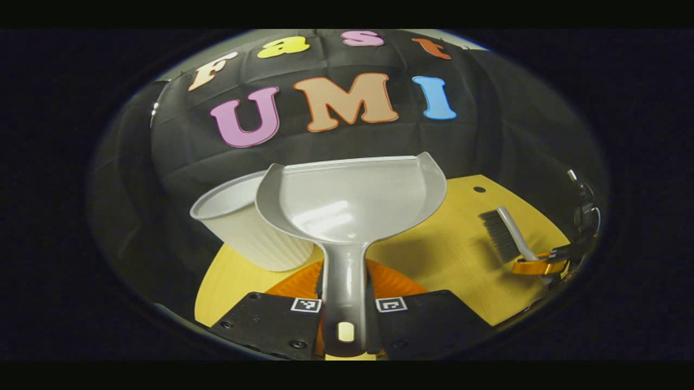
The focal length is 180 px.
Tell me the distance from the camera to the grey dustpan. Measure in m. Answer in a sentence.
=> The range from the camera to the grey dustpan is 0.177 m.
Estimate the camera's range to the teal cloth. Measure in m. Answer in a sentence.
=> The camera can't see the teal cloth from here.
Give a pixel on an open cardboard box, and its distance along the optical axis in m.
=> The camera can't see the open cardboard box from here.
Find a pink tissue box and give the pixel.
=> I don't see any pink tissue box in this image.
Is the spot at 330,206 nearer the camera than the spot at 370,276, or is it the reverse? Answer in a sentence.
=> The nearer to the camera, of the spot at 330,206 and the spot at 370,276, is the spot at 370,276.
